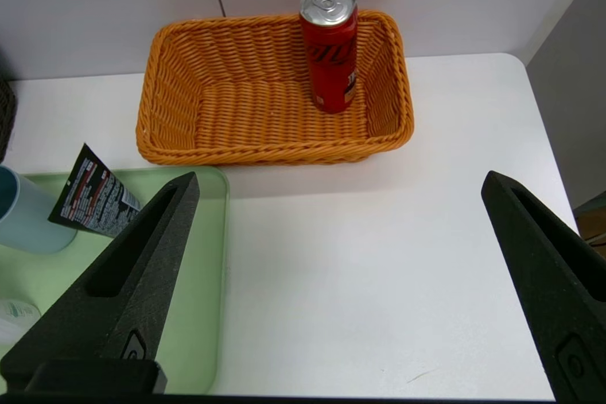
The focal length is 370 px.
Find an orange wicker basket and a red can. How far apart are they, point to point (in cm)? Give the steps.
Orange wicker basket: at (228, 113), depth ~ 49.6 cm
Red can: at (328, 11), depth ~ 35.4 cm
Gap in the image plane ~ 14.1 cm
Depth gap = 49.6 - 35.4 = 14.2 cm
Total distance = sqrt(gap in the image plane**2 + depth gap**2) = sqrt(14.1**2 + 14.2**2) = 20.0 cm
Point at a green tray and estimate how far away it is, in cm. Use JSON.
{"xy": [24, 276], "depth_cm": 43.0}
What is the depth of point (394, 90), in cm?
41.7
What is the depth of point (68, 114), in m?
0.521
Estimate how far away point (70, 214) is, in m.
0.336
